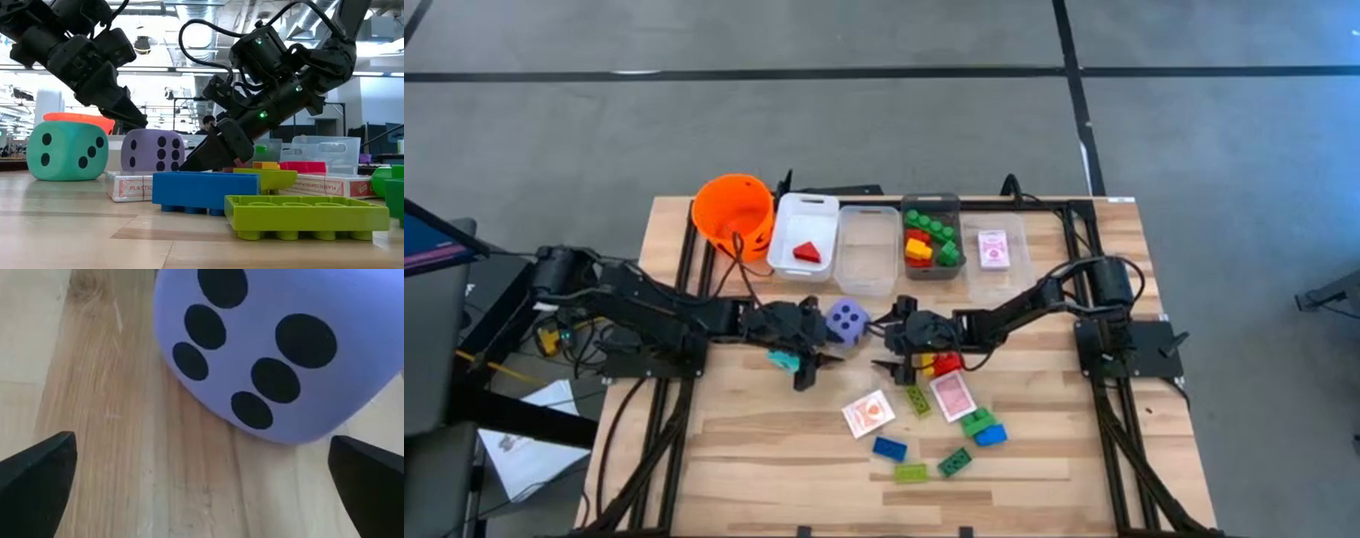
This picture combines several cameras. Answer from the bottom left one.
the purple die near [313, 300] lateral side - right
